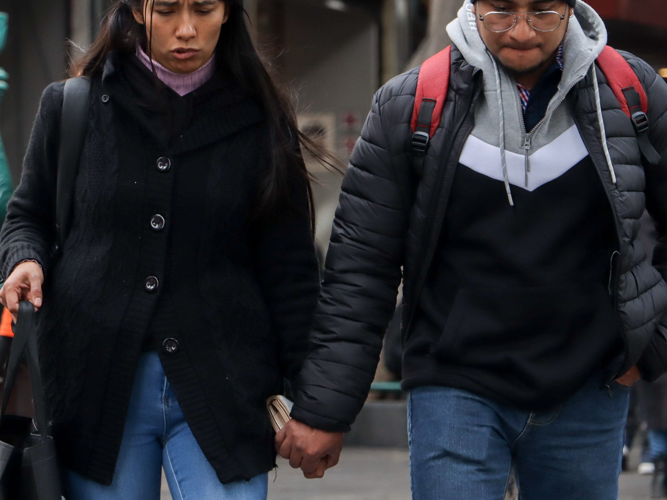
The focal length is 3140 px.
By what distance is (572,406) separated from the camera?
6.79 meters

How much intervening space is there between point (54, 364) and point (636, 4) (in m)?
31.9

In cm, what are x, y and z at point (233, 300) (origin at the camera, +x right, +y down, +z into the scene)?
(-22, 11, 678)

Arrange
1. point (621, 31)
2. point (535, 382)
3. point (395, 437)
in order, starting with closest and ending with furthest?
point (535, 382) < point (395, 437) < point (621, 31)

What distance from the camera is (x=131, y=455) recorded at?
22.0ft

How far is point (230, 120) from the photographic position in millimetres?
6962

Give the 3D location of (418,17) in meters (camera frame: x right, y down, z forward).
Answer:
(1.01, -2.76, 37.41)

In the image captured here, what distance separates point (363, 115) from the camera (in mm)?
36547

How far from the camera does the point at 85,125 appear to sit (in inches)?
271

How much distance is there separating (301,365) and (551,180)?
725mm

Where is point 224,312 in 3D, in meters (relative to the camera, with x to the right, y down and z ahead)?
(-0.23, 0.13, 6.74)

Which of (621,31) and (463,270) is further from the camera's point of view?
(621,31)

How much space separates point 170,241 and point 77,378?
35 centimetres

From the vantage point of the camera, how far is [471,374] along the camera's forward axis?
6.67 meters

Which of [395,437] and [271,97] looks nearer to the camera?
[271,97]

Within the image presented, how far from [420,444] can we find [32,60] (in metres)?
22.0

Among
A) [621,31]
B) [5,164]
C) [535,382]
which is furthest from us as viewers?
[621,31]

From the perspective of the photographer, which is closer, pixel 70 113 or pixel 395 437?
pixel 70 113

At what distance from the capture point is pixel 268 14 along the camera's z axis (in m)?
33.2

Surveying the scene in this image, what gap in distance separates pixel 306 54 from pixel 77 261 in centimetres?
2929

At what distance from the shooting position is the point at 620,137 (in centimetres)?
676

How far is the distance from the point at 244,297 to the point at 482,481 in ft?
2.15

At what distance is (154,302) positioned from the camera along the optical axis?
21.7 feet
